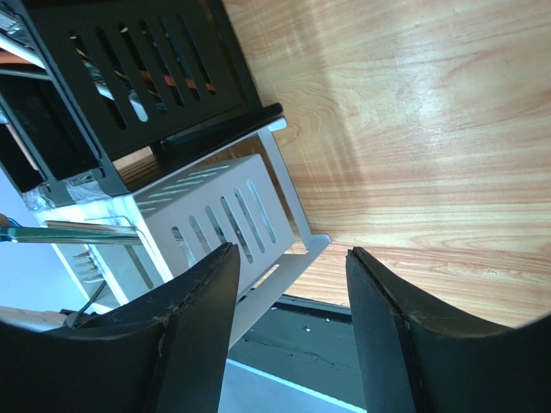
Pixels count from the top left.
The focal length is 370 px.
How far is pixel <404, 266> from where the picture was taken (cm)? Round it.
27 cm or so.
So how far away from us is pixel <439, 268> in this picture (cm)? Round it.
I'd say 25 cm.
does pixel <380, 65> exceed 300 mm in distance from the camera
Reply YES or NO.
NO
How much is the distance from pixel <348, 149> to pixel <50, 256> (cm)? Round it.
Roughly 77 cm.
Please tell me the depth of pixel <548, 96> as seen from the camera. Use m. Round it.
Looks like 0.17 m.
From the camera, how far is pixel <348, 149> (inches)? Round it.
It's roughly 10 in from the lens.
